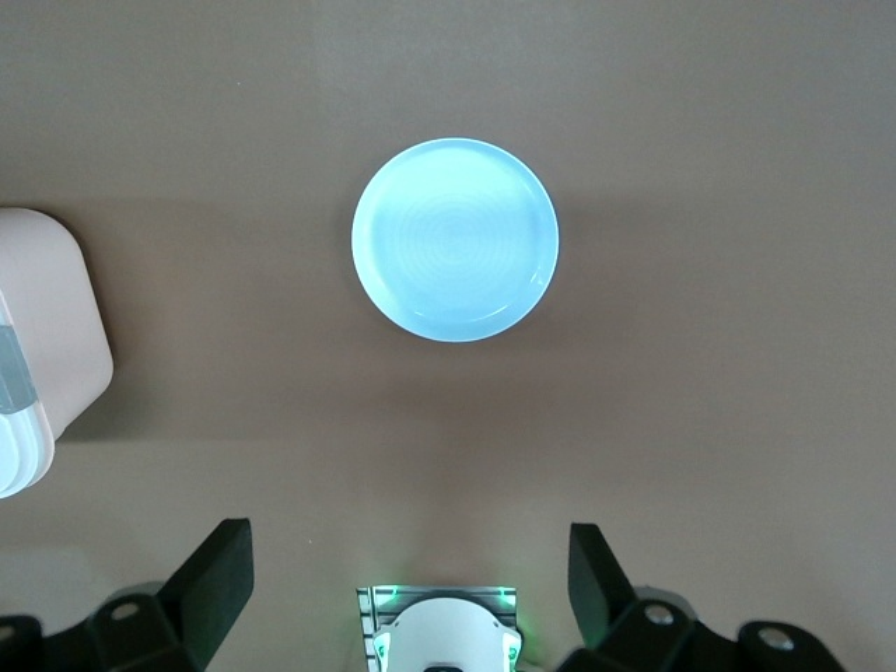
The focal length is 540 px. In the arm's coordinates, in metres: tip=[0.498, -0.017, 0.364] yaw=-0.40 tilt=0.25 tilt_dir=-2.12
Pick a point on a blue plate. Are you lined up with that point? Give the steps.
Blue plate: pixel (457, 240)
Going straight down, the gripper lands at: (450, 261)
Error right in the picture: about 0.007 m
Error up in the picture: about 0.020 m
Picture right, in the arm's axes = (cos(yaw), sin(yaw)) = (cos(-0.40), sin(-0.40)) = (0.921, -0.389)
Picture up, in the arm's axes = (-sin(yaw), cos(yaw)) = (0.389, 0.921)
Move = error right * picture right + error up * picture up = 0.007 * (0.921, -0.389) + 0.020 * (0.389, 0.921) = (0.014, 0.016) m
Goal = tip + move = (0.498, -0.017) + (0.014, 0.016) = (0.512, -0.001) m
Distance to move = sqrt(0.014^2 + 0.016^2) = 0.021 m
Lined up (within 0.02 m)? 0.021 >= 0.02, so no
